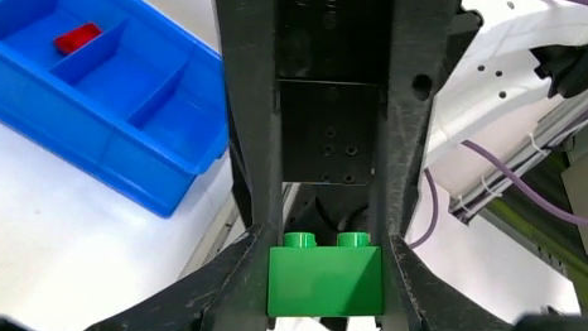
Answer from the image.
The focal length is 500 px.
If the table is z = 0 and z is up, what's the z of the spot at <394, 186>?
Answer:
32.9 cm
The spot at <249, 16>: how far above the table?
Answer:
33.8 cm
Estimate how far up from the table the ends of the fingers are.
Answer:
31.5 cm
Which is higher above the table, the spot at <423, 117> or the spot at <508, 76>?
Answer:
the spot at <423, 117>
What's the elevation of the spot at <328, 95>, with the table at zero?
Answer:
32.2 cm
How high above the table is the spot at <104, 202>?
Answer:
0.0 cm
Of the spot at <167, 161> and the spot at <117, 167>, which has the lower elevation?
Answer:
the spot at <117, 167>
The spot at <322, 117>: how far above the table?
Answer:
31.2 cm
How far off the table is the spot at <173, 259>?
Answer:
0.0 cm
